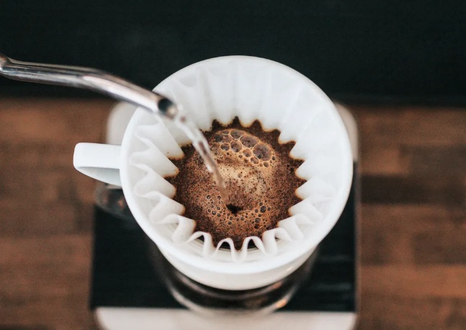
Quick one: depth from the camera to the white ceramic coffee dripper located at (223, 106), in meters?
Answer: 0.422 m
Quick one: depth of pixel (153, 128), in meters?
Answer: 0.392 m
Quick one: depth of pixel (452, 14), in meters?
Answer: 0.549 m
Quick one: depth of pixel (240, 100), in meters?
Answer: 0.419 m
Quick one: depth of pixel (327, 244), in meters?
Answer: 0.520 m
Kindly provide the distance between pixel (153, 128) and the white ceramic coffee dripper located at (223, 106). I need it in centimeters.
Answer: 4.8 cm
